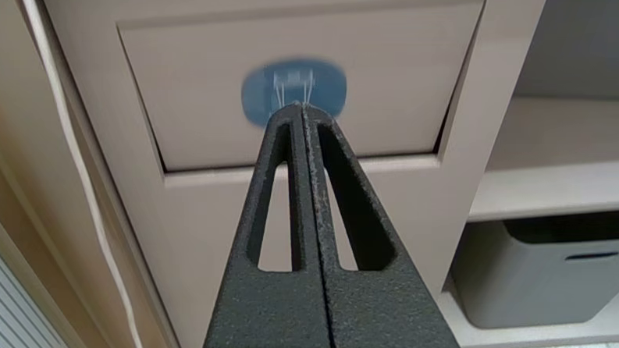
Taking depth into account, the surface at (166, 37) and the surface at (531, 122) are 558 mm apart.
In camera coordinates, the surface at (531, 122) has a depth of 747 mm.
The surface at (166, 37) is at a depth of 380 mm.
Seen from the camera, the surface at (536, 285) lies further off than the surface at (435, 260) by about 149 mm.
The vector from the surface at (536, 285) to the surface at (172, 150) has a length of 613 mm.
